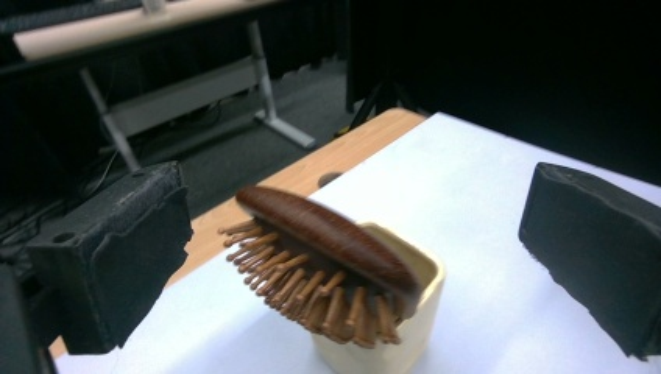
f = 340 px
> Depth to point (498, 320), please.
Close to 313 mm.
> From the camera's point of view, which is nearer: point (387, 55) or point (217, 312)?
Point (217, 312) is closest.
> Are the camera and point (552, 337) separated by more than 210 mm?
Yes.
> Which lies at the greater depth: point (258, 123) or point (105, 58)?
The farther one is point (258, 123).
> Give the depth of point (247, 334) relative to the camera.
Around 318 mm.
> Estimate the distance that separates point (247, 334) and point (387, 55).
About 1166 mm, straight-line.
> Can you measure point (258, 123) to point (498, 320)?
Somewhere around 1774 mm.
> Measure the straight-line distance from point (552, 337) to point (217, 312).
My estimate is 313 mm.
